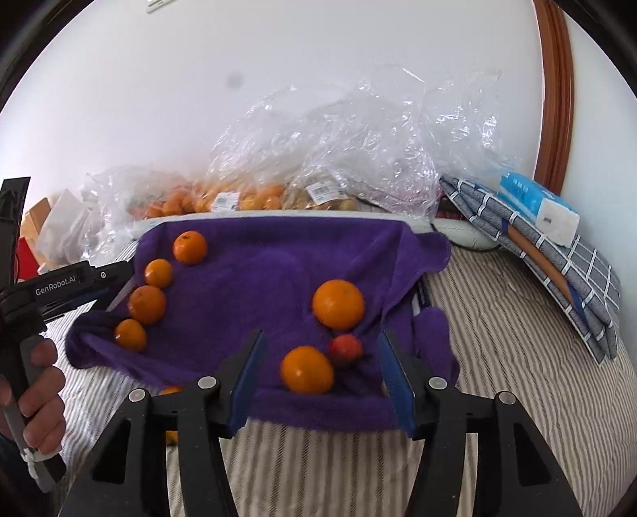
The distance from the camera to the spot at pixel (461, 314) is 20.4 cm.
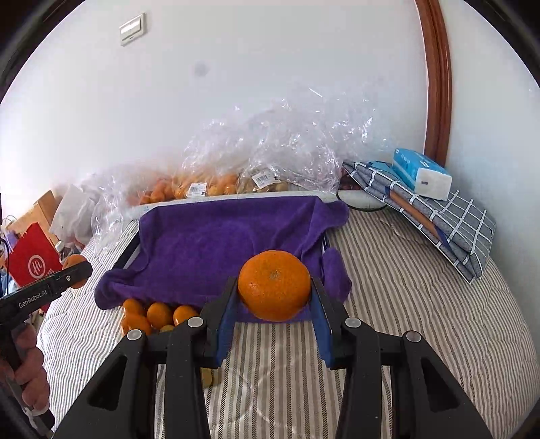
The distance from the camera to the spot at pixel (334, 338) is 7.1 cm.
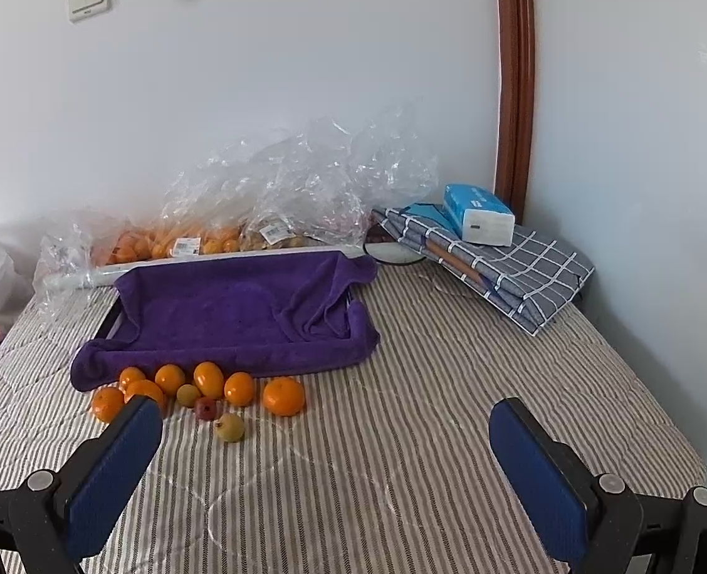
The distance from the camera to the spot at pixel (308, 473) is 31.1 cm.
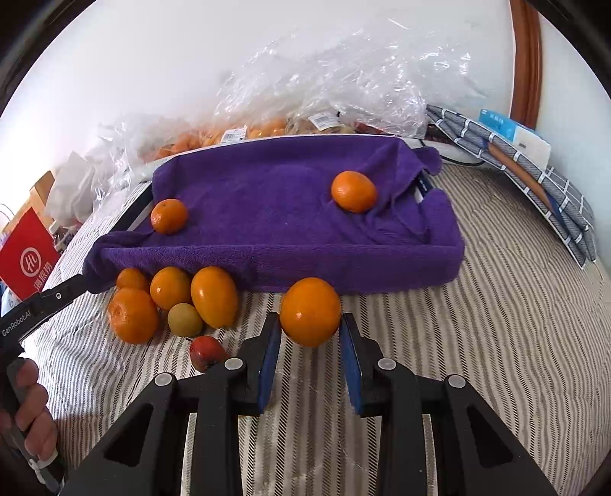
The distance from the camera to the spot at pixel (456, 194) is 23.6 cm.
